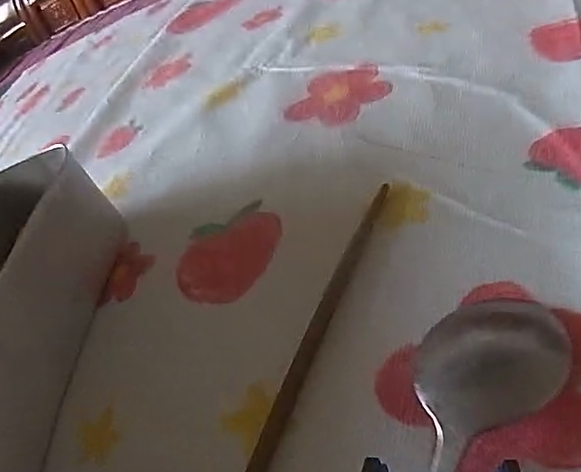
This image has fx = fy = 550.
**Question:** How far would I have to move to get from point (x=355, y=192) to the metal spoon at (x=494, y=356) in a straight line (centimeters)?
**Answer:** about 10.2 cm

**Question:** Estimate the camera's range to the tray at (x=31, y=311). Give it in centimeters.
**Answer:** about 21.2 cm

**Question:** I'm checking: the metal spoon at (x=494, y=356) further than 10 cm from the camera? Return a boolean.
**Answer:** true

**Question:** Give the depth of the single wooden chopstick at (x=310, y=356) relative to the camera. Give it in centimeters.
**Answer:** about 17.7 cm

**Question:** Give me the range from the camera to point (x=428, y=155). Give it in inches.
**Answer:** about 8.7 in

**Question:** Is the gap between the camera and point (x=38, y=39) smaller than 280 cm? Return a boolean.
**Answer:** true

